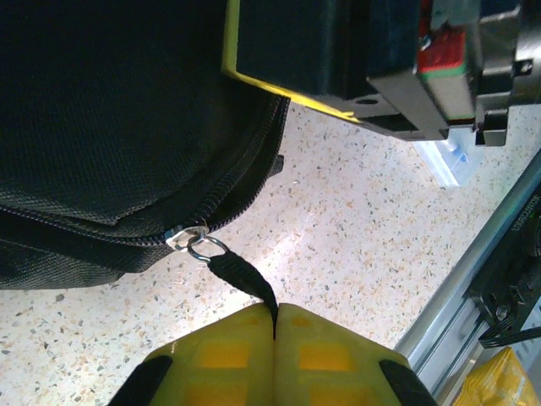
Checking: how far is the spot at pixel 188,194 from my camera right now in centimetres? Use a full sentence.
The spot at pixel 188,194 appears at a camera distance of 11.1 cm.
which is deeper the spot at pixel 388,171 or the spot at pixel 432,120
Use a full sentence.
Between the spot at pixel 432,120 and the spot at pixel 388,171, the one that lies farther from the camera is the spot at pixel 388,171.
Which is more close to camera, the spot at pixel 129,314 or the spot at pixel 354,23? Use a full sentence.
Comparing how far the spot at pixel 129,314 and the spot at pixel 354,23 are from the camera, the nearer is the spot at pixel 354,23.
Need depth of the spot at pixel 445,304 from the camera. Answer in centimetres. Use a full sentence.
From the viewpoint of this photo, the spot at pixel 445,304 is 26.8 cm away.
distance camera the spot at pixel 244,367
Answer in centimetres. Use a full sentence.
The spot at pixel 244,367 has a depth from the camera of 6.1 cm.
